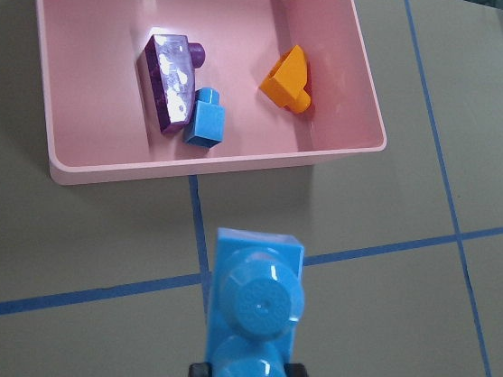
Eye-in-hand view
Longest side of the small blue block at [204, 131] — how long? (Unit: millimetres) Approx. 60 millimetres
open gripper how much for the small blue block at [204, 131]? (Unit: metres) Approx. 0.033 metres
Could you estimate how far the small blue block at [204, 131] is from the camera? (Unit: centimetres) Approx. 41.8 centimetres
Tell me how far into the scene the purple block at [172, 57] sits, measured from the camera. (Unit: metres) Approx. 0.422 metres
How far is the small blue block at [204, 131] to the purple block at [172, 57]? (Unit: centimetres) Approx. 8.1 centimetres
